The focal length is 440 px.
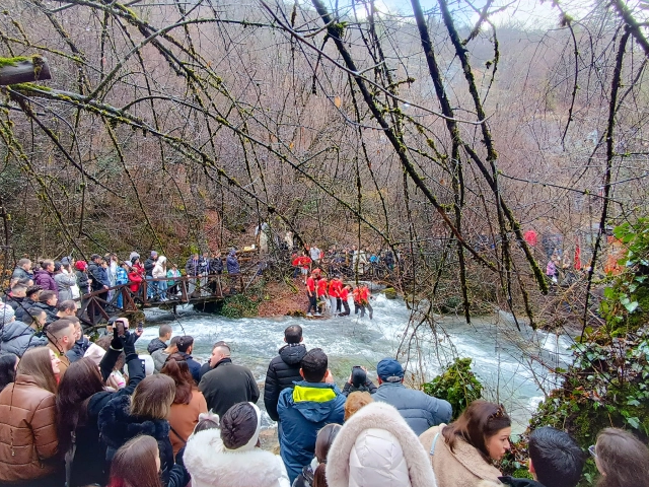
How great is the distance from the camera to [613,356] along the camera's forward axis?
286 cm

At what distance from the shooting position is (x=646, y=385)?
2.63m

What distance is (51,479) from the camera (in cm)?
234

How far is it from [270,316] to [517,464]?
10581 millimetres

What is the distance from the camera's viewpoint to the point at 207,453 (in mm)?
1990

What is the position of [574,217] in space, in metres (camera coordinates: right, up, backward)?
(2.39, 0.25, -4.34)

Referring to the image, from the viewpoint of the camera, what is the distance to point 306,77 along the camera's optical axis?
7.65 feet

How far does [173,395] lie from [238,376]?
0.97m

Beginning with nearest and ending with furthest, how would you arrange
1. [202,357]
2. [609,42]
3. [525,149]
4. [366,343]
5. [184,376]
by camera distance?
1. [609,42]
2. [184,376]
3. [525,149]
4. [202,357]
5. [366,343]

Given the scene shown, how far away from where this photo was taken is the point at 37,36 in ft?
12.8

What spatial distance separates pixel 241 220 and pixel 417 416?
2797 millimetres

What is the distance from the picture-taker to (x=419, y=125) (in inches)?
66.3

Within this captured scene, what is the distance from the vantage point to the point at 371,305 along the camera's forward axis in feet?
44.8

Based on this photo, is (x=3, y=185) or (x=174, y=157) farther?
(x=3, y=185)

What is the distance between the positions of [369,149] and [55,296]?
12.6 ft

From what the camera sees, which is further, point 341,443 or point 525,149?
point 525,149

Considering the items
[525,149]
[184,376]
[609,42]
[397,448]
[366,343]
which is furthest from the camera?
[366,343]

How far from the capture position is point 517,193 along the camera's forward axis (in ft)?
21.8

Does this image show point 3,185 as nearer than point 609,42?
No

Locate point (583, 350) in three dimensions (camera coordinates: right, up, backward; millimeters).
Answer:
(1704, -705, -2991)

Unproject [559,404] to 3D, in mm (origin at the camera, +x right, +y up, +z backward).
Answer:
(1625, -1115, -3142)

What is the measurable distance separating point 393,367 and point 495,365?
7.55 metres

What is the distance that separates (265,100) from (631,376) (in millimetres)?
3107
